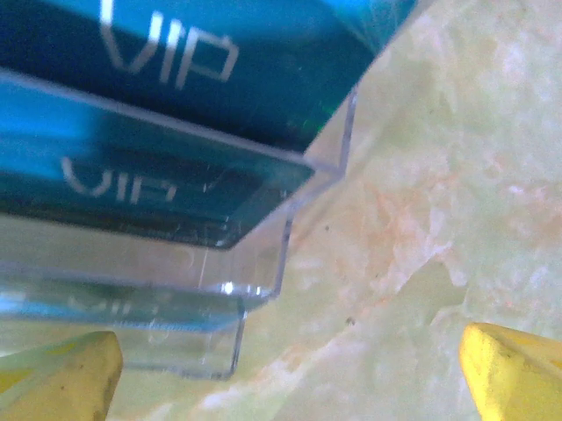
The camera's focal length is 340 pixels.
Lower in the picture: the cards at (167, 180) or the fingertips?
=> the fingertips
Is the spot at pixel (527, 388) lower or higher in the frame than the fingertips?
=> lower
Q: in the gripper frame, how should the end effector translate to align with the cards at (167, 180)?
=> left: 2 cm and up: 5 cm
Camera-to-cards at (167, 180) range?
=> roughly 7 cm
